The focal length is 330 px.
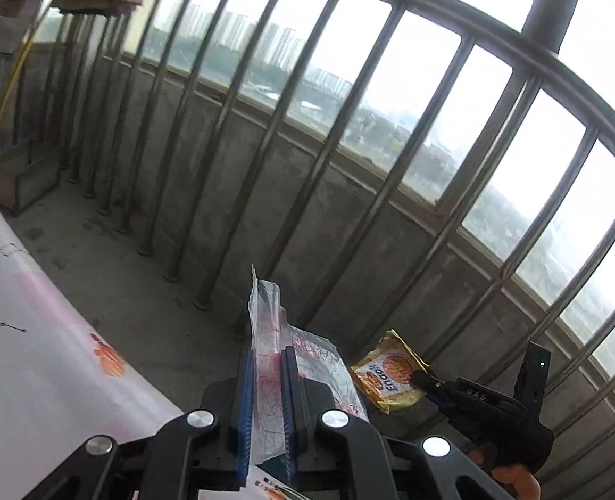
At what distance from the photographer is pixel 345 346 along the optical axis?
94.5cm

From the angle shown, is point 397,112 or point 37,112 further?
point 37,112

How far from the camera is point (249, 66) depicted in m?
0.72

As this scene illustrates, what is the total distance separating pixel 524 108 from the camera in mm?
531

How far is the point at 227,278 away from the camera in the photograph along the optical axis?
993mm

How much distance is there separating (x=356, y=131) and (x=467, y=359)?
0.66 metres

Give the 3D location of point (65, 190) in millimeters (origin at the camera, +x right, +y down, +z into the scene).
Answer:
(-1037, -290, 1119)

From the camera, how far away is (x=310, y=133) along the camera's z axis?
0.76 meters

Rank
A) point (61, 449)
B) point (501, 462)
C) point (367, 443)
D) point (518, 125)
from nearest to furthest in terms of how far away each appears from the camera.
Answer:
point (367, 443), point (61, 449), point (501, 462), point (518, 125)

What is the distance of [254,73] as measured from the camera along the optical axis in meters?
0.73

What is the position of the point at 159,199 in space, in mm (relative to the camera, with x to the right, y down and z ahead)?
(-480, -175, 991)

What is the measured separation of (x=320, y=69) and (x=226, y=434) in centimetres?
75.1

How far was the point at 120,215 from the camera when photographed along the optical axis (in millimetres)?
1126

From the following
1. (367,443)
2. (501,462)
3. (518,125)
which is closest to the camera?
(367,443)

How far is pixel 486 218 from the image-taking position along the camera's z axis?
0.72m

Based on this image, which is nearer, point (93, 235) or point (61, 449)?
point (61, 449)

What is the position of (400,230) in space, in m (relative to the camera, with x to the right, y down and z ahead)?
(0.232, -0.050, 0.788)

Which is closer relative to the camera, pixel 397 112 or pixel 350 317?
pixel 397 112

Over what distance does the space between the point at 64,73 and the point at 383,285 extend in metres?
1.67

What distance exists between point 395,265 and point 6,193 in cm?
137.7

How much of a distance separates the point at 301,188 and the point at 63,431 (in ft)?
2.16

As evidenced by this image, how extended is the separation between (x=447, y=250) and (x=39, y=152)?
157.2 centimetres

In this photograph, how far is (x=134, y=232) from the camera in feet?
3.65
